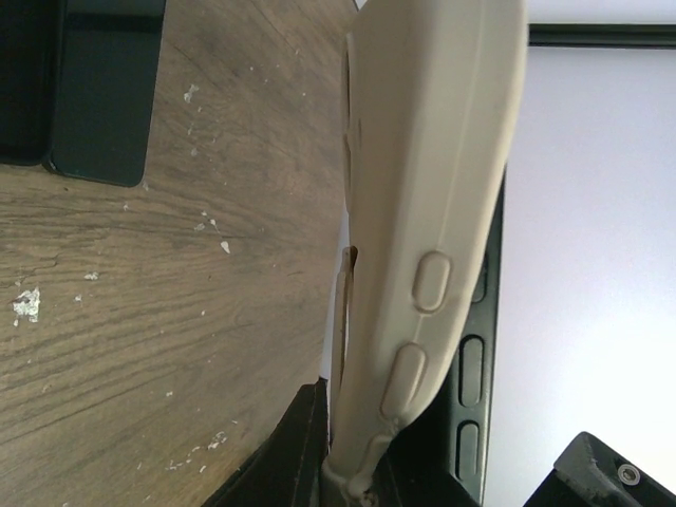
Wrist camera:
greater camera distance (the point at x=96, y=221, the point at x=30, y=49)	the point at x=96, y=221
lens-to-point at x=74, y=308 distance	26.0 cm
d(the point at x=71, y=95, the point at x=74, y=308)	12.9 cm
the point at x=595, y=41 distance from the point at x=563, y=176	24.1 cm
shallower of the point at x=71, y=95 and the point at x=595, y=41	the point at x=71, y=95
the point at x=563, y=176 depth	76.5 cm
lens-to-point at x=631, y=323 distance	73.7 cm
